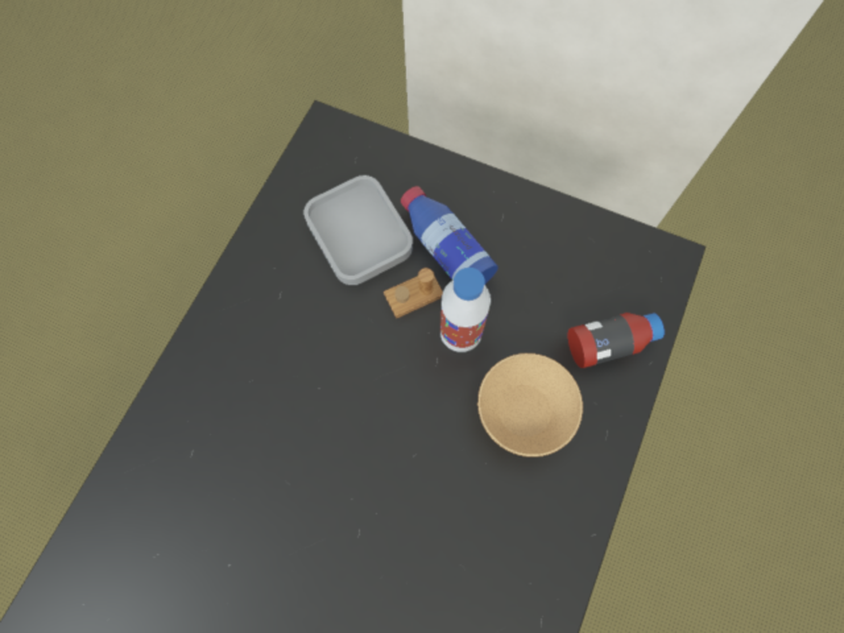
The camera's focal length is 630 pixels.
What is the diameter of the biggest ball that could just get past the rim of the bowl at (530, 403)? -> approximately 11 cm
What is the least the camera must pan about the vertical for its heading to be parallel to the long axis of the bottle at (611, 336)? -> approximately 76°
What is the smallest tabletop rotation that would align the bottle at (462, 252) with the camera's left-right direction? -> approximately 54°
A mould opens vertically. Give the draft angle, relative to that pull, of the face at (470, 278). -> approximately 90°
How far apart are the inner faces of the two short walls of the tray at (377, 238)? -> approximately 11 cm
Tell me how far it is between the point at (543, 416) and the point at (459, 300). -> approximately 19 cm
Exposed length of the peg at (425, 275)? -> approximately 4 cm
